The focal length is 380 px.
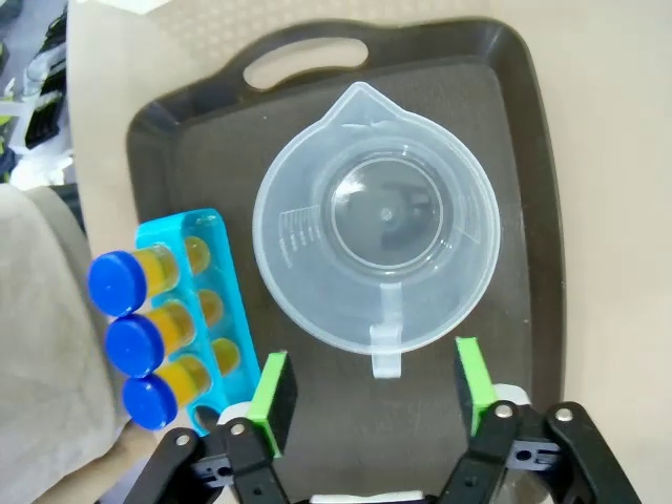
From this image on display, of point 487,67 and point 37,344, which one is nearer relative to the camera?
point 487,67

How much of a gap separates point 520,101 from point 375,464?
1.000ft

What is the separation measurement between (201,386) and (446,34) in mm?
276

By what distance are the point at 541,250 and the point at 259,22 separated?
258 millimetres

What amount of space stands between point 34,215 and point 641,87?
571mm

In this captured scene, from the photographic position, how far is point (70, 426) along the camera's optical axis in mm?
299

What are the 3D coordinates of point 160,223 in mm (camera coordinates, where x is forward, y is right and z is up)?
(229, -116, 23)

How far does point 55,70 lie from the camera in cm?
108.7

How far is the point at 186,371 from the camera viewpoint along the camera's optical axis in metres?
0.217

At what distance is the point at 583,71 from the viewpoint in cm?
21.1

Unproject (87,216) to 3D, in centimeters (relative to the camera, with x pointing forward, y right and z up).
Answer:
(29.9, -23.3, 3.8)

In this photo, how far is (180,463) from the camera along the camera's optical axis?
86 millimetres

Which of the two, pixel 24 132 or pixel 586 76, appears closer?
pixel 586 76

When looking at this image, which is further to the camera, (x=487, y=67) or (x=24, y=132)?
(x=24, y=132)

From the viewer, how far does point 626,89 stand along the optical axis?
0.676ft

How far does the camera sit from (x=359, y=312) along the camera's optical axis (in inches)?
7.19

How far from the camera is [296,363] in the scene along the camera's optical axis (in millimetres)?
288

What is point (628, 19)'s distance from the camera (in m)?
0.191

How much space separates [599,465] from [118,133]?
1.198ft

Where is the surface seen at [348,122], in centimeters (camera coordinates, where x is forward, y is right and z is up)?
(14.3, 0.3, 5.3)

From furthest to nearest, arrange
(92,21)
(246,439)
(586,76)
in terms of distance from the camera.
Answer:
1. (92,21)
2. (586,76)
3. (246,439)

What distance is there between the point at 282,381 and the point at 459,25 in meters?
0.224

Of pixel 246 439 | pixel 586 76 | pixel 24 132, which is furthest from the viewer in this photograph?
pixel 24 132
